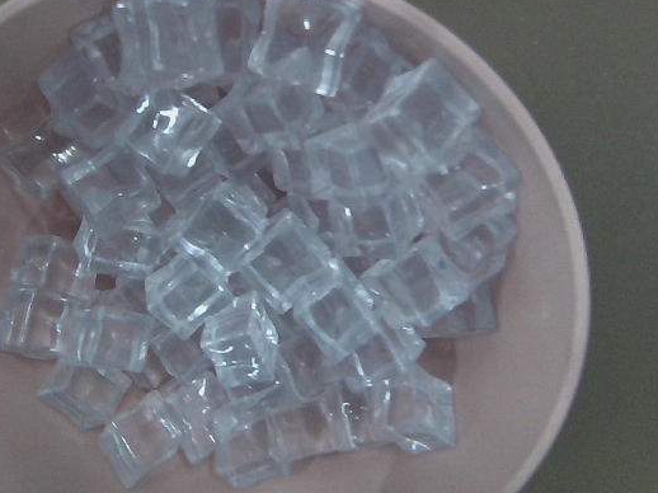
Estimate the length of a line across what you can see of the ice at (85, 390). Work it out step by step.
True size ≈ 2.7 cm
Edges: (54, 370), (114, 409)
Size in the image = √((114 − 54)² + (409 − 370)²) = 72 px
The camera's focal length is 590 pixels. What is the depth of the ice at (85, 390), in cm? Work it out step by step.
Distance = focal length × true size ÷ size in the image = 590 × 2.7 ÷ 72 = 22.1 cm
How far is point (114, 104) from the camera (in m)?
0.185
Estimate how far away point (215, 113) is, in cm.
18.4
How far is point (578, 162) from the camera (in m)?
0.240
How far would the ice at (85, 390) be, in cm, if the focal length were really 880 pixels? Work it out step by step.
Distance = focal length × true size ÷ size in the image = 880 × 2.7 ÷ 72 = 33.0 cm
